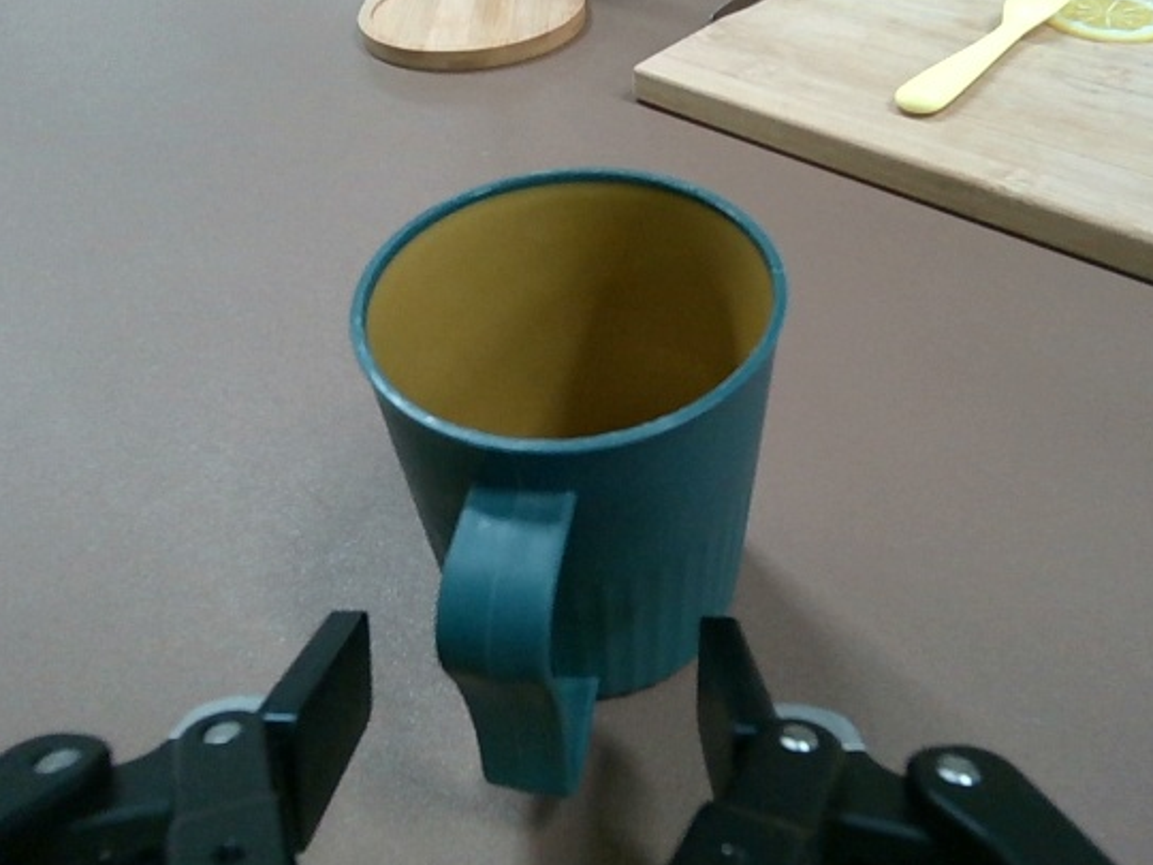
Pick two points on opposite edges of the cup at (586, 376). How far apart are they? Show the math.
Real span ~ 11.9 cm
Edge pixels: (532, 177), (668, 673)
Span in the image = sqrt((668 - 532)**2 + (673 - 177)**2) = 514 px
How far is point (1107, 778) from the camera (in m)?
0.178
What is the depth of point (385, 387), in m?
0.140
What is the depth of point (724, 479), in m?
0.152
